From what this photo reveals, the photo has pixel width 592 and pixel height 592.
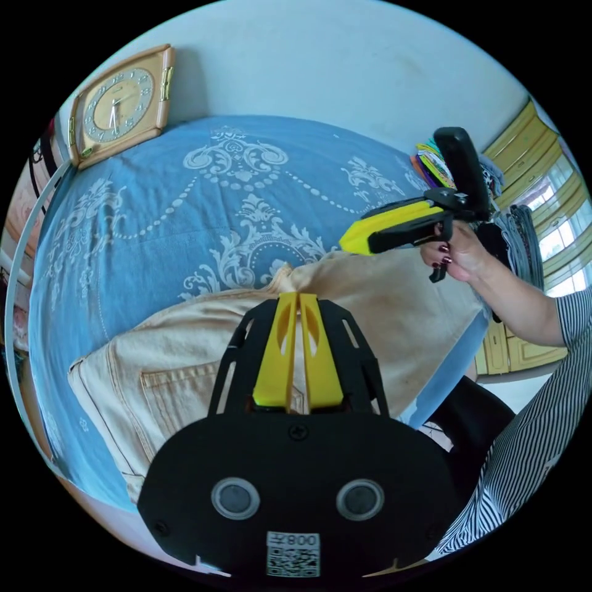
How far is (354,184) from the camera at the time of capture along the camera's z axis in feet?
1.687

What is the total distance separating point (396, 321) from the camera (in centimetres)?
36.5

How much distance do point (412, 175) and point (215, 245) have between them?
47.40 inches

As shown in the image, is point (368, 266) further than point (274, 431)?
Yes

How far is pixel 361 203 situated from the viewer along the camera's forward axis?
19.23 inches

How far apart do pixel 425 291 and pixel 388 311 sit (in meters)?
0.182

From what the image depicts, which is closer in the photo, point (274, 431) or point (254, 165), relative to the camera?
point (274, 431)

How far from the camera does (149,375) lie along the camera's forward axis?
19.1 cm

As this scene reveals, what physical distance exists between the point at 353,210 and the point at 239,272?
37.9 cm

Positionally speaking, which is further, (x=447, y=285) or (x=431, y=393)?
(x=447, y=285)

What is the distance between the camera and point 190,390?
0.207 m

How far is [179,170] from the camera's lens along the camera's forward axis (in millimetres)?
342

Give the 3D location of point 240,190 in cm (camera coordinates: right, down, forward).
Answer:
(-14.5, -27.9, 37.5)

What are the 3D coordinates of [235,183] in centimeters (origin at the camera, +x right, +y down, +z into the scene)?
(-16.3, -30.8, 37.7)

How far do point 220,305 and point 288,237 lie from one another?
21.4 centimetres

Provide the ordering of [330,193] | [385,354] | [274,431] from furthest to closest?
[330,193], [385,354], [274,431]

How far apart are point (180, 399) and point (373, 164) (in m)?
1.051

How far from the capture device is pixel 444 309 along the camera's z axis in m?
0.442

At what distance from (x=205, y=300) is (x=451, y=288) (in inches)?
29.98

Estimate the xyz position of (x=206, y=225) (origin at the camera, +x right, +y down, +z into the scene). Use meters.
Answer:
(-0.199, -0.164, 0.324)

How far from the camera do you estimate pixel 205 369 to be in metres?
0.225

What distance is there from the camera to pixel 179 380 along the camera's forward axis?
20.6 cm

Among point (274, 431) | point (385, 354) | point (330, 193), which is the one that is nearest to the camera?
point (274, 431)
